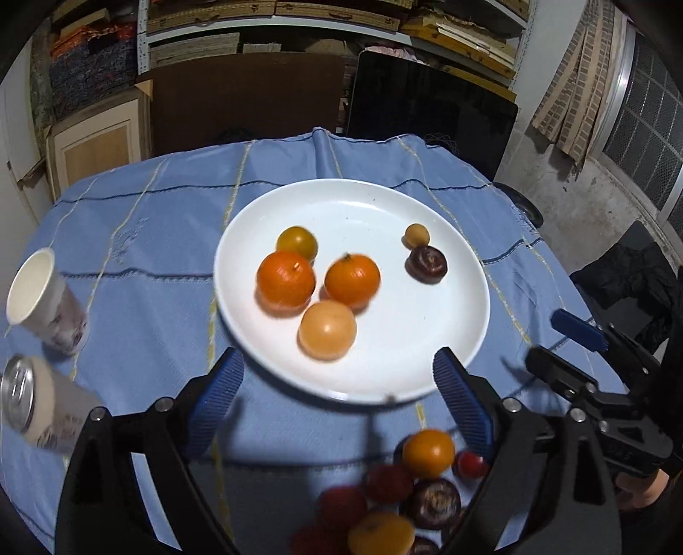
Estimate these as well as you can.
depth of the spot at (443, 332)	22.4 cm.
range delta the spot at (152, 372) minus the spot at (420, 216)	-13.5 cm.
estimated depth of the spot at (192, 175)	33.5 cm.
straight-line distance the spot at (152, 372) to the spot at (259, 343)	10.0 cm.
